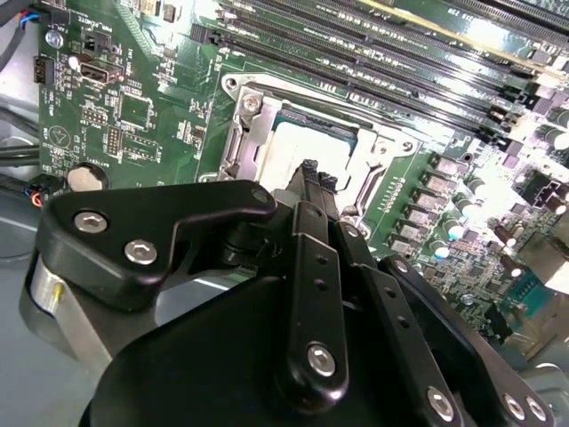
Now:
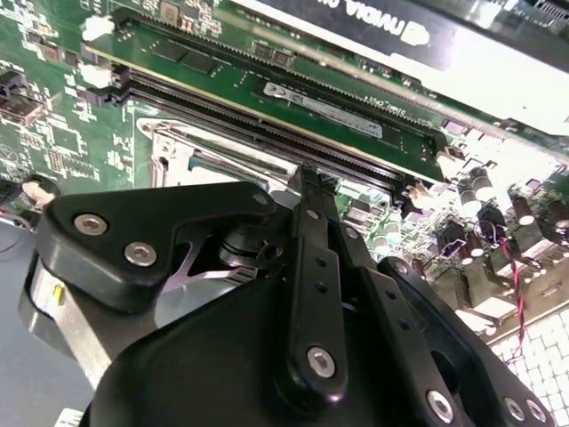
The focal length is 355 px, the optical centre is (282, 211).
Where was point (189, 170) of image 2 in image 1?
[273, 130]
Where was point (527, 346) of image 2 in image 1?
out of view
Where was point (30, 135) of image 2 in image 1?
[95, 110]
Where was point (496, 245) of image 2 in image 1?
out of view
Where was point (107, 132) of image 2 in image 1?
[184, 96]
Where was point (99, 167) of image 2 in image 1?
[163, 144]
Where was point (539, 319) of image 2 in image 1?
out of view
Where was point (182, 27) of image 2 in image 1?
out of view
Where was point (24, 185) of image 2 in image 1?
[71, 173]
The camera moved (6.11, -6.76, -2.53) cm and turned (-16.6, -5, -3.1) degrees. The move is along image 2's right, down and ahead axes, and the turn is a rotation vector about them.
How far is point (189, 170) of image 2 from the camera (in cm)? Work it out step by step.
Same point in image 1: (273, 130)
Lens distortion: small
With the camera's turn undone = (273, 130) rotated by (16.6, 5, 3.1) degrees = (313, 11)
Parallax in y = 11 - 170 = -159 px
Pixels from centre = 11 - 211 = -200 px
Depth = (focal length * move down - pixels from centre * move ahead) / parallax = (355 * (-6.76) - (-200) * (-2.53)) / (-159) = (-2399.8 - 506) / (-159) = -2905.8 / (-159) = 18.3 cm
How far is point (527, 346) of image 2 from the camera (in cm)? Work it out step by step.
Same point in image 1: out of view, so can't triangulate
Depth by eye ≈ 16.9 cm
